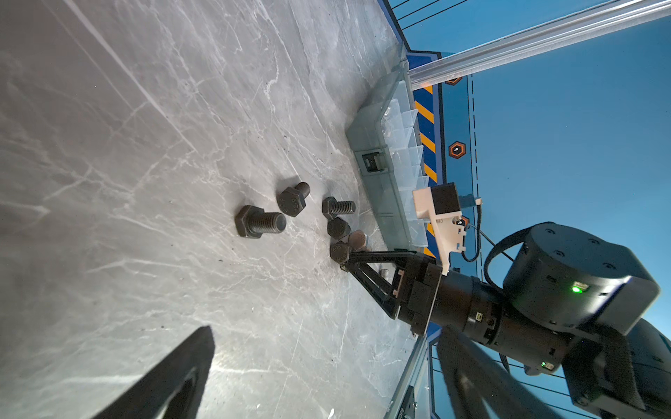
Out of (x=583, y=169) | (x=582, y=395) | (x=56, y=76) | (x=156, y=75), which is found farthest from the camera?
(x=583, y=169)

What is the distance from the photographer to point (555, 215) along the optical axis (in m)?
0.570

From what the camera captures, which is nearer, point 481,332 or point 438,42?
point 481,332

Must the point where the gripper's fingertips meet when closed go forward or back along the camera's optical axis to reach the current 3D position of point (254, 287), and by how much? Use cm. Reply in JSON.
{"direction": "forward", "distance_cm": 8.7}

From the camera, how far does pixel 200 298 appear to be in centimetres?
14.6

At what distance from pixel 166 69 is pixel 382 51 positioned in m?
0.432

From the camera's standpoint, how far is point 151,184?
126 millimetres

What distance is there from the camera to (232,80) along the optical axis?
0.171m

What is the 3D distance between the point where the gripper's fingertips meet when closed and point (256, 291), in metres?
0.104

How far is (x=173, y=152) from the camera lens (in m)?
0.136

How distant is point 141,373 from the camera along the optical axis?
120 mm

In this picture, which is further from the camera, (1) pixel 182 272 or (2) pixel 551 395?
(2) pixel 551 395

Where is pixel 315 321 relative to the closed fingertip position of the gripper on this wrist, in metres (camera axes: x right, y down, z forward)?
(-0.011, 0.062, 0.151)

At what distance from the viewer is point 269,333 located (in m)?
0.192

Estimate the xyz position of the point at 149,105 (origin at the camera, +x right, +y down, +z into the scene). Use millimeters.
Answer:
(-95, -50, 126)

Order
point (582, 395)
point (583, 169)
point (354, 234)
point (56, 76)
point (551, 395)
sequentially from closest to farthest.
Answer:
1. point (56, 76)
2. point (582, 395)
3. point (354, 234)
4. point (583, 169)
5. point (551, 395)

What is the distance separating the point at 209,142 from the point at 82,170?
6.4cm

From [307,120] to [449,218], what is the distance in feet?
0.593

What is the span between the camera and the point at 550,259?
0.172 m

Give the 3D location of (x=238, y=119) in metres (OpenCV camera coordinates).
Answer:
(-0.065, -0.059, 0.174)

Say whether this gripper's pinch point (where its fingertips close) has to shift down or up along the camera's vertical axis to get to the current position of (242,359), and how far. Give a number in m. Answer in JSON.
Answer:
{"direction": "down", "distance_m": 0.054}

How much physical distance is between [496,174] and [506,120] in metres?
0.132

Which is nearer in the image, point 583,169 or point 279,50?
point 279,50

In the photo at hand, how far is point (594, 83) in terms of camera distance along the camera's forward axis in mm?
528

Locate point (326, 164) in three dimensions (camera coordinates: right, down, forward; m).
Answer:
(0.000, -0.045, 0.273)

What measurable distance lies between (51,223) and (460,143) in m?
0.773

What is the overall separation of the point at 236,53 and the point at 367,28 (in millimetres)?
318
